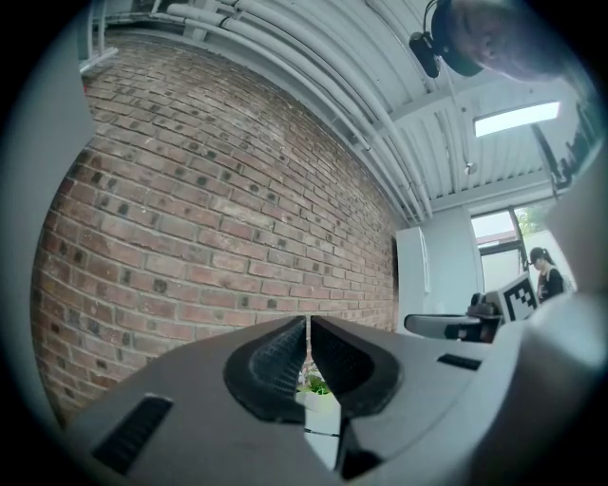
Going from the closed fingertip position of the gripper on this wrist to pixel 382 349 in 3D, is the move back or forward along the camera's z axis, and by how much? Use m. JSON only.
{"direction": "back", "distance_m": 0.053}

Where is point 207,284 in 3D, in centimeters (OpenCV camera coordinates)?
(-29.5, 12.3, 37.2)

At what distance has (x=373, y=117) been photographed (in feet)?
3.646

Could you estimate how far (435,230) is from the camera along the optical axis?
192.2 cm

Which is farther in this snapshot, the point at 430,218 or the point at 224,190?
the point at 430,218

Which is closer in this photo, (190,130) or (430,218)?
(190,130)

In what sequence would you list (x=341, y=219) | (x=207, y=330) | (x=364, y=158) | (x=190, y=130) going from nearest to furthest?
(x=207, y=330) → (x=190, y=130) → (x=341, y=219) → (x=364, y=158)

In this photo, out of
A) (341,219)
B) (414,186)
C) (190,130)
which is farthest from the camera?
(414,186)

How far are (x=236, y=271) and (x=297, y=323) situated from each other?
408 millimetres

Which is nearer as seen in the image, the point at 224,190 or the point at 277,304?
the point at 224,190

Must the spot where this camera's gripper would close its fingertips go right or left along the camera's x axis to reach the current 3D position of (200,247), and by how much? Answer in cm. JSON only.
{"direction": "left", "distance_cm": 32.5}

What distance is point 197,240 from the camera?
37.2 centimetres

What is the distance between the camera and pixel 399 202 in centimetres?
202.8

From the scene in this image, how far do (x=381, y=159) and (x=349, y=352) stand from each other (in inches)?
69.38

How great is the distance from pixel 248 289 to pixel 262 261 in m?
0.110

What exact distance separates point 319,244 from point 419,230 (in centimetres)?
121.5

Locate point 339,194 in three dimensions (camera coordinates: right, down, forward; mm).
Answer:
(223, -328, 906)

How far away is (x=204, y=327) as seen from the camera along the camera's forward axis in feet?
1.108

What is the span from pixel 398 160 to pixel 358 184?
3.184 feet

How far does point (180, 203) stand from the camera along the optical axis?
1.147 ft

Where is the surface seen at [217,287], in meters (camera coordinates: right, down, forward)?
(-0.273, 0.134, 0.389)

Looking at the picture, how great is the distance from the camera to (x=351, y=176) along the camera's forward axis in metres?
1.086

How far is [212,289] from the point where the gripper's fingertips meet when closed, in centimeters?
40.5

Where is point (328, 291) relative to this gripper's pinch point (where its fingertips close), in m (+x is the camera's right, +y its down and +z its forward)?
(0.103, 0.189, 0.579)

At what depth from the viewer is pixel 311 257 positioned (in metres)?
0.655

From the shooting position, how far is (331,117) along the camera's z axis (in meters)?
1.055

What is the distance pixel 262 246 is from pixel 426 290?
1486 millimetres
